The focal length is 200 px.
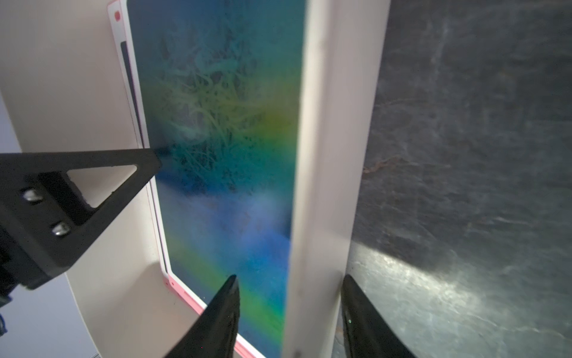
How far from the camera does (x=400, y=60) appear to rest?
82mm

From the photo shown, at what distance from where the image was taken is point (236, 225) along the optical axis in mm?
120

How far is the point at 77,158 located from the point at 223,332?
0.399 feet

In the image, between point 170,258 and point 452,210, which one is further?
point 170,258

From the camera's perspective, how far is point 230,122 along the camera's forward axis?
0.100m

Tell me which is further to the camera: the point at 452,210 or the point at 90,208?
the point at 90,208

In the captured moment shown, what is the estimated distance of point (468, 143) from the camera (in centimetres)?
7.7

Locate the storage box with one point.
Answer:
[328, 154]

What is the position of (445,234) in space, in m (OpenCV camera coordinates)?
(0.069, 0.025, 0.088)

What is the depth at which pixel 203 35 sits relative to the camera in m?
0.093

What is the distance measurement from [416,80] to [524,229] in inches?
2.58

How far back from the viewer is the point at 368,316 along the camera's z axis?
7.2 cm

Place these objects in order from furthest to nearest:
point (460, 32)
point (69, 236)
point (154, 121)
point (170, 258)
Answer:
1. point (170, 258)
2. point (154, 121)
3. point (69, 236)
4. point (460, 32)

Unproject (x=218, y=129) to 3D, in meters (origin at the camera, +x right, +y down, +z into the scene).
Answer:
(-0.037, -0.022, 0.107)

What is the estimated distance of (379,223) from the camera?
102mm

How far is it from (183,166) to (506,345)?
190 mm

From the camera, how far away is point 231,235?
12.6cm

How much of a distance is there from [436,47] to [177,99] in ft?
0.435
